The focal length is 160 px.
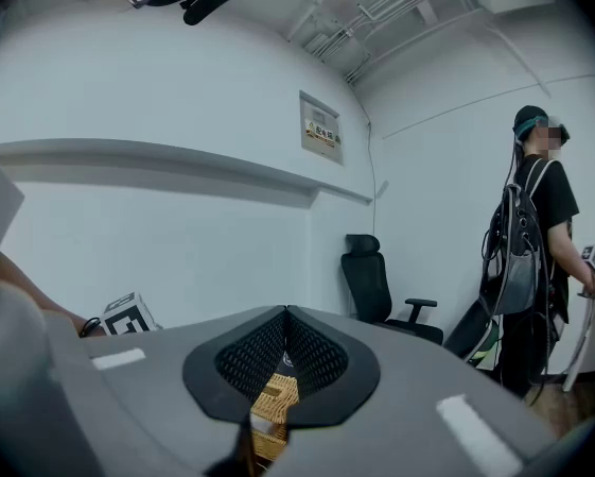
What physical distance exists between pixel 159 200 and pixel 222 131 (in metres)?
0.441

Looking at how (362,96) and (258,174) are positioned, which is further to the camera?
(362,96)

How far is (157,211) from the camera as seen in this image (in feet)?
1.894

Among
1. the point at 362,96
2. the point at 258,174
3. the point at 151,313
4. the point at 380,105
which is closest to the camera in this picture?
the point at 151,313

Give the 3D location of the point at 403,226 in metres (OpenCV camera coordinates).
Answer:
(0.922, -0.092, 1.255)

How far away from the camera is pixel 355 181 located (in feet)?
3.989

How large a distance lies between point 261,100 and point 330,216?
2.832ft

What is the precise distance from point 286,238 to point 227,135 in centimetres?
66.8

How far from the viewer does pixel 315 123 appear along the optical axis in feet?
3.420

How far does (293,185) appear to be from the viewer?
103.8 cm

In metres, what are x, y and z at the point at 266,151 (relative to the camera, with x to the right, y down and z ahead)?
(-0.158, -0.454, 0.755)

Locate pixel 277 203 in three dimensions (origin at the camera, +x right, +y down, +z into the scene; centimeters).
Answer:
(-12.4, -21.8, 96.8)

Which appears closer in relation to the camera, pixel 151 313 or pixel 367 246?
pixel 151 313

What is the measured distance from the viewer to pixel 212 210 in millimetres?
738

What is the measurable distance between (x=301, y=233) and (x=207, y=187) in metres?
0.645

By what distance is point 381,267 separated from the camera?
1.199 m

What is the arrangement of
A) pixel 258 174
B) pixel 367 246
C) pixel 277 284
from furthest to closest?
pixel 367 246 > pixel 277 284 > pixel 258 174

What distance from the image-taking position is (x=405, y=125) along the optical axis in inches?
44.19

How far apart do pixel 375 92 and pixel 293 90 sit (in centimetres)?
110.9

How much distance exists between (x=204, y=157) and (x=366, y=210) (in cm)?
131.1

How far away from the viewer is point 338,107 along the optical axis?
46.49 inches

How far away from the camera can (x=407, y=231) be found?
1.228 meters

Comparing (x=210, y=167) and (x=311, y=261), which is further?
(x=311, y=261)
